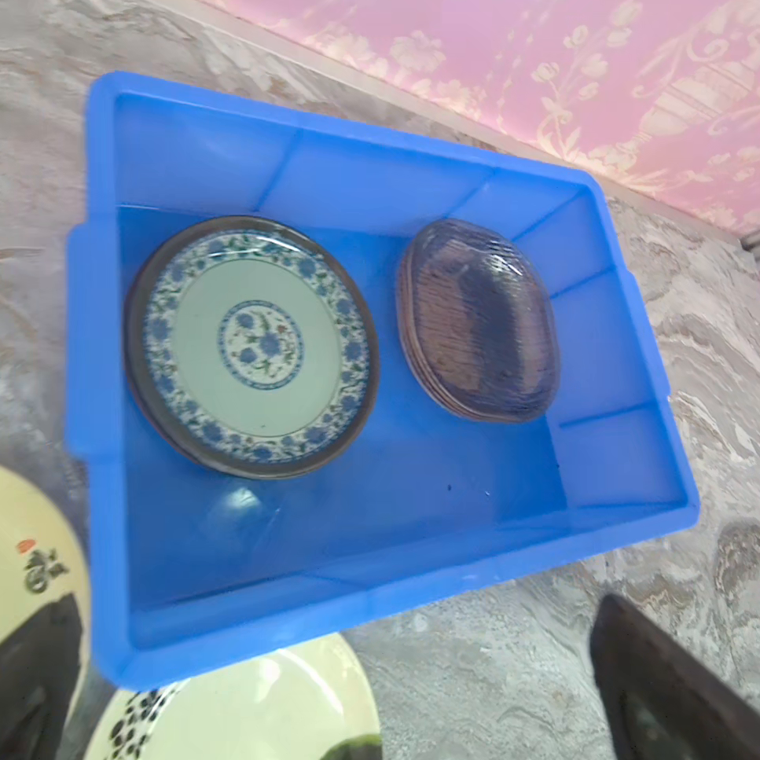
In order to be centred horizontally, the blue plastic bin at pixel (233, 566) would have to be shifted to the right.
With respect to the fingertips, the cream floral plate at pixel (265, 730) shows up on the left side of the frame.
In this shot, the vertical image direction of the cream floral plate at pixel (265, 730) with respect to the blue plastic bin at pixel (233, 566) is down.
